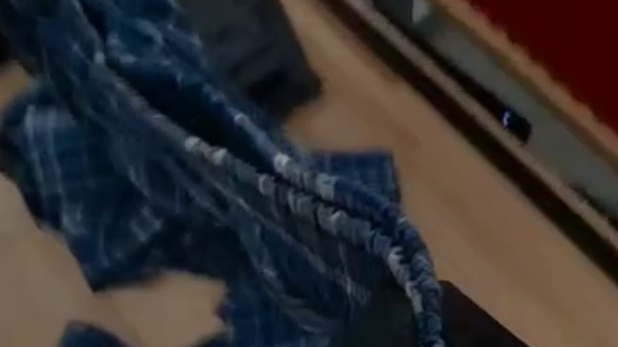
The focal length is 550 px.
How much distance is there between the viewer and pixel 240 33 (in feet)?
2.102

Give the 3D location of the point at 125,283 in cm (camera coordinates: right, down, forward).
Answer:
(-18.5, 11.2, 57.3)

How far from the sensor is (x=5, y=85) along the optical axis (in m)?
0.723

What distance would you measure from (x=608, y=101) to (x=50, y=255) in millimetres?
583

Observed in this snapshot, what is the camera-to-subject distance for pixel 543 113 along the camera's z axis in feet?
1.871

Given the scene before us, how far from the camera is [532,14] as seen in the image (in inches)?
20.77

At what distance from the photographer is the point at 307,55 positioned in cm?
67.5

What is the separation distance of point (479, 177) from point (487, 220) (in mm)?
48

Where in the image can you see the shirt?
[399,266]

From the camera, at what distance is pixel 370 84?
640 millimetres

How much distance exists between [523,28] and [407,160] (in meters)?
0.178

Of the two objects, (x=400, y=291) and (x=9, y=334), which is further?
(x=9, y=334)

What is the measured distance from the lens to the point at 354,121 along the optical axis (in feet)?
2.031

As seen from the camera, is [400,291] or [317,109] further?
[317,109]

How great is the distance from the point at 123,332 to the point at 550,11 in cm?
51.0

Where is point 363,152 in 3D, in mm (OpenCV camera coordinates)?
(60, -22, 593)

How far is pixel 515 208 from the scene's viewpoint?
538 mm

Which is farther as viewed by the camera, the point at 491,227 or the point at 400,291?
the point at 491,227
